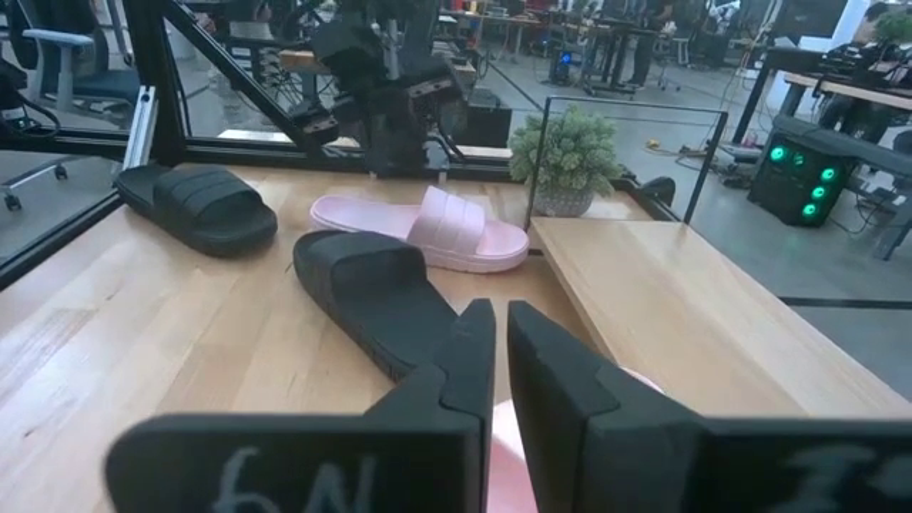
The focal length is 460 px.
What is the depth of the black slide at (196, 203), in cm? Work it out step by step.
True size ≈ 9.6 cm
Edge pixels: (175, 236), (221, 166)
Size in pixels = sqrt((221 - 175)^2 + (236 - 166)^2) = 84 px
Depth = focal length * true size / size in pixels = 460 * 9.6 / 84 = 52.6 cm
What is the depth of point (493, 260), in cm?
49.6
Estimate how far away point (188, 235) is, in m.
0.482
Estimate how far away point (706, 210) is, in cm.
314.5
